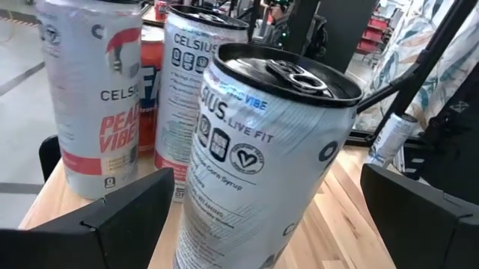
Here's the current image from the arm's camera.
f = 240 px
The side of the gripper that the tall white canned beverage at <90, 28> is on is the left.
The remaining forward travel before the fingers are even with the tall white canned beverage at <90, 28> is 5 centimeters.
